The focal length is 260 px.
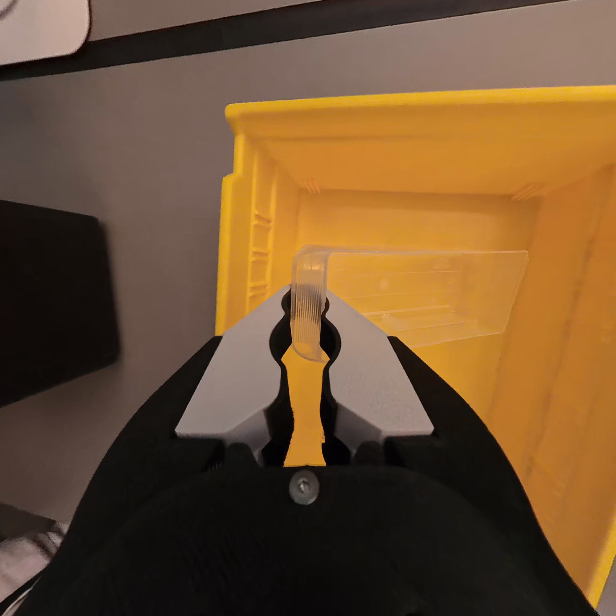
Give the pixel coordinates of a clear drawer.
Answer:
(416, 293)

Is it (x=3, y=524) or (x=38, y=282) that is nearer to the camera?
(x=38, y=282)

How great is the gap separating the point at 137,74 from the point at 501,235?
36.0 centimetres

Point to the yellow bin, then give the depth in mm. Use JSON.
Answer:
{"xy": [433, 149], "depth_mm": 148}

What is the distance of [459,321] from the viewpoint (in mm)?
194

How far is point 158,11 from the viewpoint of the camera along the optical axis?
0.235 meters

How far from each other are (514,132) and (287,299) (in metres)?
0.135

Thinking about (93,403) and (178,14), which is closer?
(178,14)

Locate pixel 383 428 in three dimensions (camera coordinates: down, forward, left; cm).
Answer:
(3.0, 6.5, -1.9)

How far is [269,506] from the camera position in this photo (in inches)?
1.87

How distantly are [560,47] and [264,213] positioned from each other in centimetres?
23.3

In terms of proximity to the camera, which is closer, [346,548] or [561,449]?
[346,548]

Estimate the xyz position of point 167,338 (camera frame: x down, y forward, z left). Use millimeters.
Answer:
(34, 287, 156)

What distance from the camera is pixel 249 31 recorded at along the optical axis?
8.67 inches

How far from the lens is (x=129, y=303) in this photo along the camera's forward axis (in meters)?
0.292

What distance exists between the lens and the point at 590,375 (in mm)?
137

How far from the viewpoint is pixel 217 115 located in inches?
9.35

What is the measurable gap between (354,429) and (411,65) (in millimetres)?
262

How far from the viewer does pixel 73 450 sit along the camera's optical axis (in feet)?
1.145
